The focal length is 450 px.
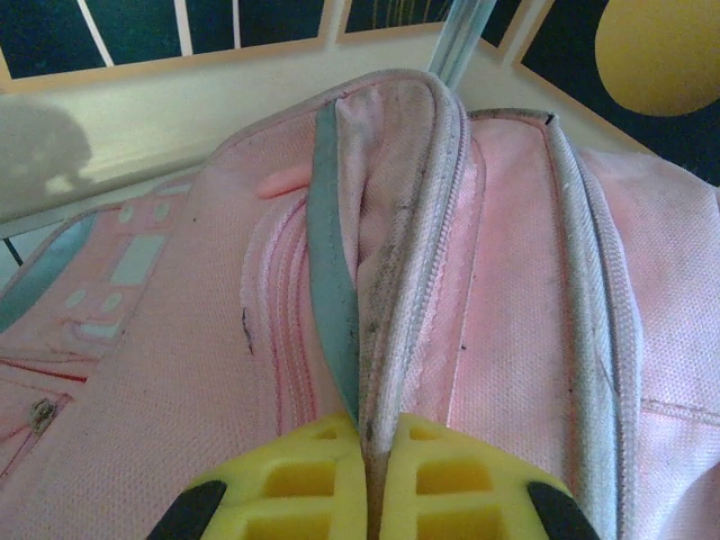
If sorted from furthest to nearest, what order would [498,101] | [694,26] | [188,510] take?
1. [498,101]
2. [694,26]
3. [188,510]

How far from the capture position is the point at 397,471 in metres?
0.067

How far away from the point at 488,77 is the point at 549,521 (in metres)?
0.742

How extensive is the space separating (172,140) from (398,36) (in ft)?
1.136

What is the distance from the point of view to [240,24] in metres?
0.436

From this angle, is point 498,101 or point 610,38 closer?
point 610,38

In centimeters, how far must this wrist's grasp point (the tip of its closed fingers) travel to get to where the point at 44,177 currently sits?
43.4

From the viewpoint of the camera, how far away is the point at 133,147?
0.442 metres

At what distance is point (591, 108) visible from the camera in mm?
609

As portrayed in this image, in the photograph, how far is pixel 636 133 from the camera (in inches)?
22.95

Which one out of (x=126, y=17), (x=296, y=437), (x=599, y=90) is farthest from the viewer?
(x=599, y=90)

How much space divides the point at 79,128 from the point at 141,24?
107mm

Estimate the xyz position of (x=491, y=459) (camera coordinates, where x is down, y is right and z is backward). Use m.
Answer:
(0.029, 0.021, -0.070)

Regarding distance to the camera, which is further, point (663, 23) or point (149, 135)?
point (663, 23)

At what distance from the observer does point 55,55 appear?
13.58 inches

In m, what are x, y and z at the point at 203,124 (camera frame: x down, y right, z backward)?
(-0.162, -0.169, -0.483)

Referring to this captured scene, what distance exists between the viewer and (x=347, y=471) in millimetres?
67

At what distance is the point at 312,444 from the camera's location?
0.075m

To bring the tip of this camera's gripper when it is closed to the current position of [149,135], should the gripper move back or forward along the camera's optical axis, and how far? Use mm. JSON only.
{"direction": "forward", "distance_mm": 352}

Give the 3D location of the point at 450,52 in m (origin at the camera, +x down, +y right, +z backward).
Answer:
(-0.345, 0.145, -0.694)

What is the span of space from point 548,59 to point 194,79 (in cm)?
48.1

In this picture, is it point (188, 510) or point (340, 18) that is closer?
point (188, 510)

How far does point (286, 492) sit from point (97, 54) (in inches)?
16.43

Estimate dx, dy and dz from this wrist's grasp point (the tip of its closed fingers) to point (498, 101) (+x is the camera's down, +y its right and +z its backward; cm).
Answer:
(-30.2, 22.0, -60.1)

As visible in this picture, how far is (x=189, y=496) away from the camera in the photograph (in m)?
0.060

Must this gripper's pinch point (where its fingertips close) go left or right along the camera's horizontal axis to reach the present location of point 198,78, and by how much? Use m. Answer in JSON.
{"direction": "left", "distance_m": 0.161}

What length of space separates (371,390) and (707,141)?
2.128 ft
